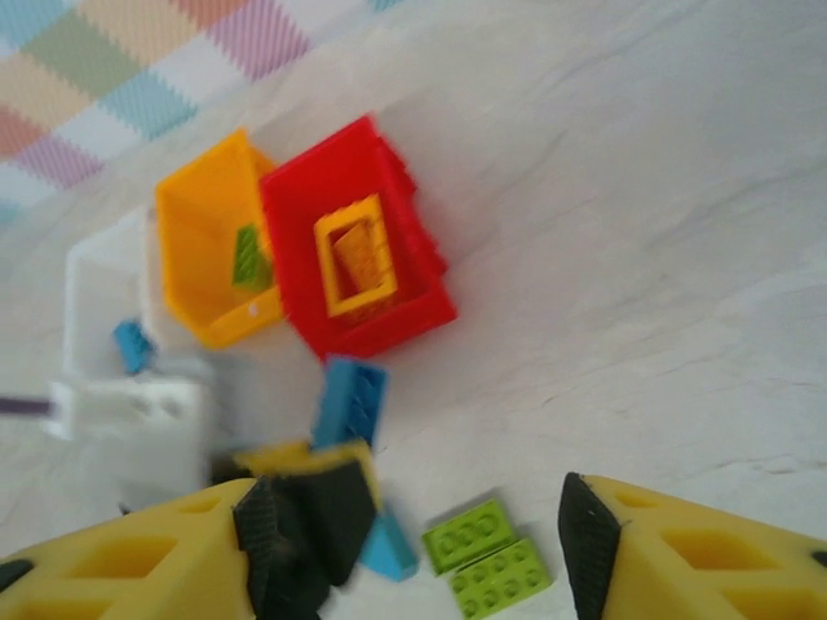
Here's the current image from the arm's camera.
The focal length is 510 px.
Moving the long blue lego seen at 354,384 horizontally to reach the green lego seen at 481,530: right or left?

Right

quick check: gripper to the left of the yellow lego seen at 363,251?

No

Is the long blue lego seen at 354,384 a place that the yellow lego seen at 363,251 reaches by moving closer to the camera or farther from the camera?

Closer

